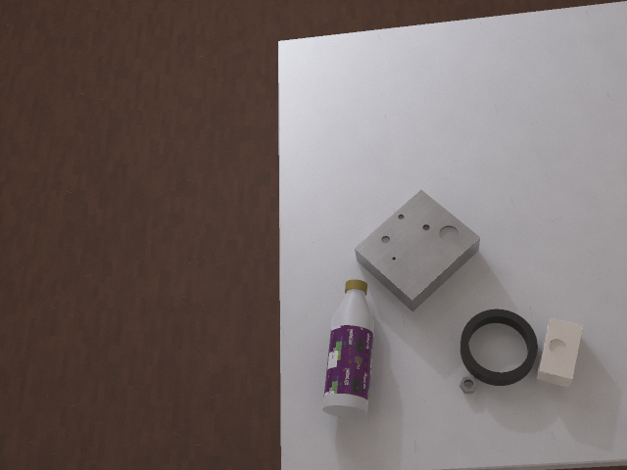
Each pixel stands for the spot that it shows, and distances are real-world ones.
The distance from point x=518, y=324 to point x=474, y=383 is 96 mm.
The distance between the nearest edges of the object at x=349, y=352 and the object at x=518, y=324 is 113 mm.
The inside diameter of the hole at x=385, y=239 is 11 mm.
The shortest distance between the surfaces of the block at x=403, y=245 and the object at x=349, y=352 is 22 mm.
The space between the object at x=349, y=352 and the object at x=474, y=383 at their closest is 114 mm.
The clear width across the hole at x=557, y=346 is 20 mm.
